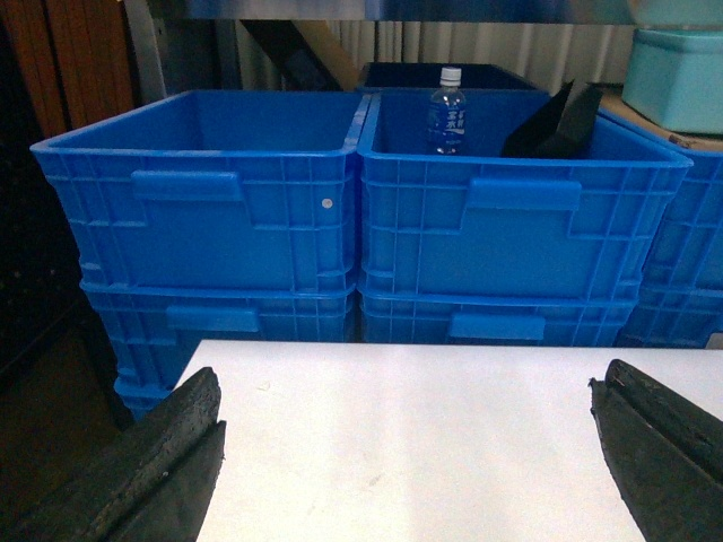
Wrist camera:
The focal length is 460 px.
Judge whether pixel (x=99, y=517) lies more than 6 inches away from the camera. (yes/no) No
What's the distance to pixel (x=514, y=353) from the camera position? Depth: 19.7 inches.
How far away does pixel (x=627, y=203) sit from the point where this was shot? About 17.3 inches from the camera.
